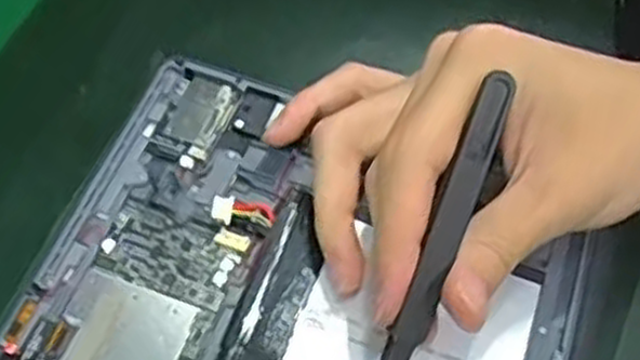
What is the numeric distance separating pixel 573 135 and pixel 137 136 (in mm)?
149

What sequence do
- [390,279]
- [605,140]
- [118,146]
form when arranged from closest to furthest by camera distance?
[390,279]
[605,140]
[118,146]

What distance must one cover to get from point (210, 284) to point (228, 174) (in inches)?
1.70

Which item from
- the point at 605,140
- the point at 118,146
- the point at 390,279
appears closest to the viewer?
the point at 390,279

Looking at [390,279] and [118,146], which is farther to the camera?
[118,146]

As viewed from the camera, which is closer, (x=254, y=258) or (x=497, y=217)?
(x=497, y=217)

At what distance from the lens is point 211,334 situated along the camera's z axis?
27.0 cm

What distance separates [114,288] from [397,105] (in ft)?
0.358

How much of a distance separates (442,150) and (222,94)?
106 millimetres

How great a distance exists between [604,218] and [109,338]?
0.520ft

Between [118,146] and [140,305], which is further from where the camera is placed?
[118,146]

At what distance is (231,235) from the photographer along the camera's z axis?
0.947 ft

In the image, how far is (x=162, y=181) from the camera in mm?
300

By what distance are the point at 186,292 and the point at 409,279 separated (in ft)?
0.257

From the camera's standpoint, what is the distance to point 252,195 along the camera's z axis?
0.299 metres

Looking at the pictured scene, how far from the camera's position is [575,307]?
0.927 feet

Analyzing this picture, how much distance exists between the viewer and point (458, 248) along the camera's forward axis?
0.245 meters

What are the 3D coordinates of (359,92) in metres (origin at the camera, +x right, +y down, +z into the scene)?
(0.014, -0.031, 0.308)

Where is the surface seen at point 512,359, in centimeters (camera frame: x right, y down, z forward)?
(6.1, 5.7, 27.1)

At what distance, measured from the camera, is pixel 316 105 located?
303mm

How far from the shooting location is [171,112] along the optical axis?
315 mm

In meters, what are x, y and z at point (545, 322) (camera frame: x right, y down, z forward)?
(0.073, 0.046, 0.279)

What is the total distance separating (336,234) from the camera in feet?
0.891
